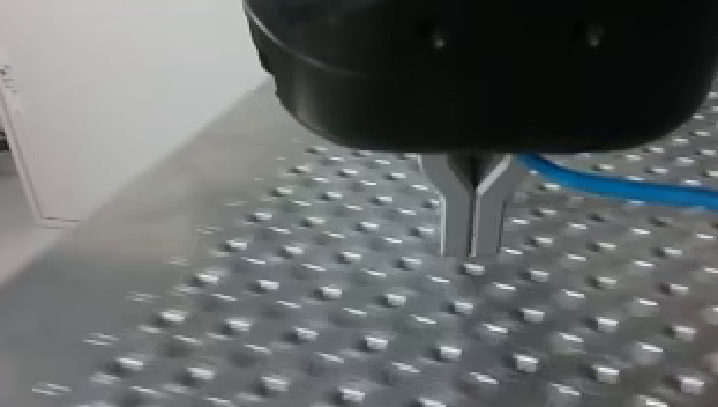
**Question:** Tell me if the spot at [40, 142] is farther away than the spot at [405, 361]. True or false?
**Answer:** True.

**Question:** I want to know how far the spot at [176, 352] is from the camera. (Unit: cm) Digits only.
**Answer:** 19.2

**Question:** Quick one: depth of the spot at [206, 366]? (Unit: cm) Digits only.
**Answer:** 18.6

